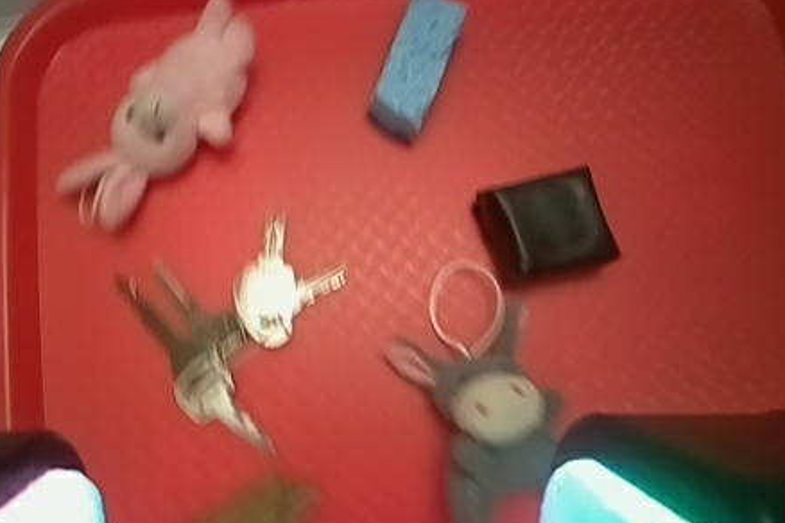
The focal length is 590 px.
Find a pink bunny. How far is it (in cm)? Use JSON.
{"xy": [181, 101], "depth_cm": 25.3}
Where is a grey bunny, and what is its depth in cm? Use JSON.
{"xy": [504, 445], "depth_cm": 21.4}
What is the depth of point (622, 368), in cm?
24.8
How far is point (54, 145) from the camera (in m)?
0.284
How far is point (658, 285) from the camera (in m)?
0.255
